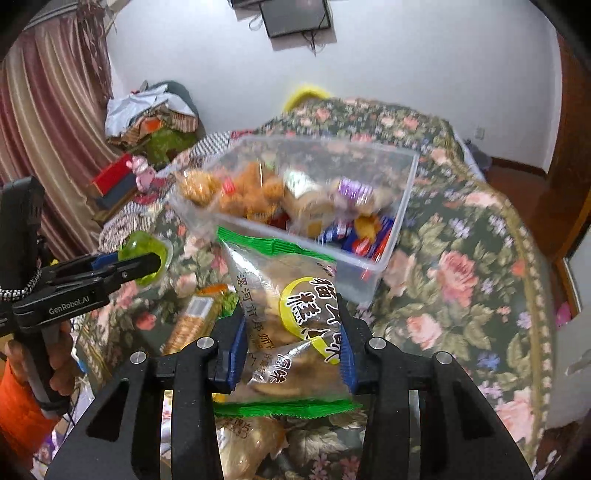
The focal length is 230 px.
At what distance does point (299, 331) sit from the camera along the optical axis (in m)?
0.088

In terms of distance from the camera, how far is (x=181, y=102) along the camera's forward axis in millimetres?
1299

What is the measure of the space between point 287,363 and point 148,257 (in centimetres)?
14.9

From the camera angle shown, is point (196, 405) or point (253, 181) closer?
point (196, 405)

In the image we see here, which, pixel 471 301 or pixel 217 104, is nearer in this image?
pixel 471 301

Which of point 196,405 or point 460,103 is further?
point 460,103

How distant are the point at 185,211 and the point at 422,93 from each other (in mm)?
1600

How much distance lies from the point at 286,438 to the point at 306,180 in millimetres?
228

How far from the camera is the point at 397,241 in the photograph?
0.223 meters

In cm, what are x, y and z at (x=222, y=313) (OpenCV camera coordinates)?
(-6.0, 6.2, 19.5)

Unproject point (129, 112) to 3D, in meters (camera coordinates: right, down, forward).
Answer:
(-1.179, -0.987, 1.166)

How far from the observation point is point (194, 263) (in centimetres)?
27.5

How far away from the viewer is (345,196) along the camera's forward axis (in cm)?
17.9

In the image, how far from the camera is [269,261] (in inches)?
4.13

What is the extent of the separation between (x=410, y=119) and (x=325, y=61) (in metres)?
0.988

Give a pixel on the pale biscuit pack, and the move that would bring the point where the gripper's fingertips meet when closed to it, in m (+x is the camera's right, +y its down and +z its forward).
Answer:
(191,321), offset (-0.087, 0.031, 0.052)

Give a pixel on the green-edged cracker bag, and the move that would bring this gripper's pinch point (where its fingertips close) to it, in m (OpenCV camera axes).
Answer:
[291, 314], offset (0.000, -0.008, -0.039)

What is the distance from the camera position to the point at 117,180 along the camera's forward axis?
910mm

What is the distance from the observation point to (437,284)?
0.614 ft
